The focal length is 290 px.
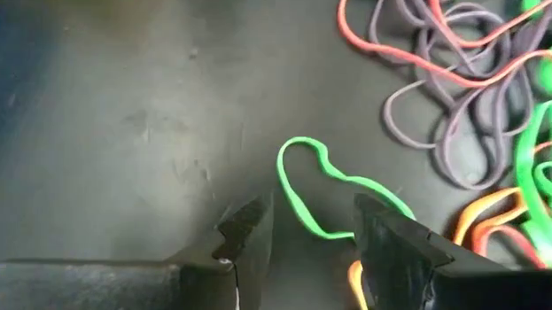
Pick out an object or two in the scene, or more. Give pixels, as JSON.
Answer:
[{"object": "green band", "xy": [324, 194]}]

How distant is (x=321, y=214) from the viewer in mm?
127

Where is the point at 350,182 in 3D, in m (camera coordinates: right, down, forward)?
(0.034, 0.013, 0.130)

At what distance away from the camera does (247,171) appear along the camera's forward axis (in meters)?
0.125

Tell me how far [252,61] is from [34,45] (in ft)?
0.298

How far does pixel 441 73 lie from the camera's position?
0.133 meters

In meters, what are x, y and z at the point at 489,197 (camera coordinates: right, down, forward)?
(0.101, 0.020, 0.134)

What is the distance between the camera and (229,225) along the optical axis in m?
0.080

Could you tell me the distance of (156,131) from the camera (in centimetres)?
12.1

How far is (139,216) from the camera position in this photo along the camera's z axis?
0.116 metres

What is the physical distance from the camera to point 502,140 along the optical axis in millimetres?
141

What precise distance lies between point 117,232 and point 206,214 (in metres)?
0.035

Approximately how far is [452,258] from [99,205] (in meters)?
0.121

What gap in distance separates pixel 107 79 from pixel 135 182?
0.149 ft

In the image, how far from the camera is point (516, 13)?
0.503 ft

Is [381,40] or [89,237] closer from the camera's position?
[89,237]

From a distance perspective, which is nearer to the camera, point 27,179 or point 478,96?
point 27,179

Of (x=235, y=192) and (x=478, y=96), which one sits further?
(x=478, y=96)
